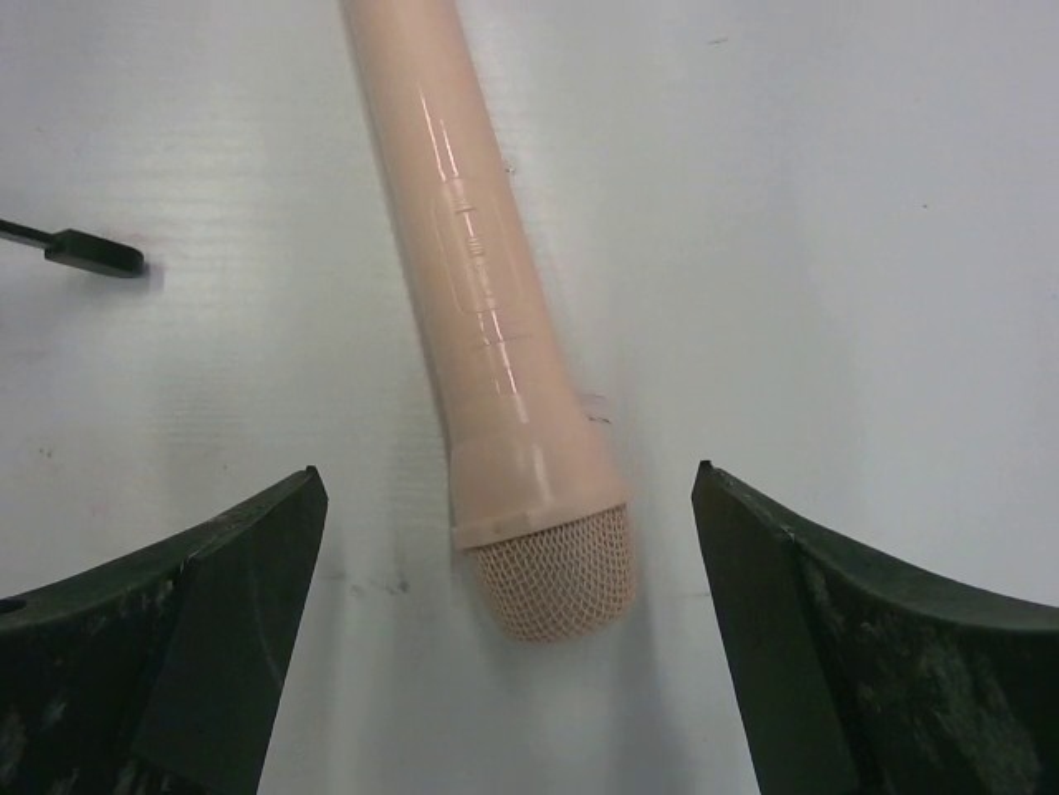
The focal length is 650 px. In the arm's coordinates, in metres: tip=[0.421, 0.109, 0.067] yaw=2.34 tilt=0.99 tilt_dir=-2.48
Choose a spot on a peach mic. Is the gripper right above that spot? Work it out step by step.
Peach mic: pixel (535, 481)
Where the gripper would land: (502, 486)
Offset right in the picture ≈ 0.007 m
Offset up in the picture ≈ 0.002 m
Picture right, in the arm's axes = (cos(yaw), sin(yaw)) = (cos(2.34), sin(2.34)) = (-0.696, 0.718)
Picture up, in the arm's axes = (-sin(yaw), cos(yaw)) = (-0.718, -0.696)
Move = offset right × picture right + offset up × picture up = 0.007 × (-0.696, 0.718) + 0.002 × (-0.718, -0.696) = (-0.006, 0.004) m
New position = tip + move = (0.421, 0.109) + (-0.006, 0.004) = (0.415, 0.113) m
Length of the move = √((-0.006)² + 0.004²) = 0.007 m
Lined up (within 0.02 m)? 0.007 < 0.02, so yes
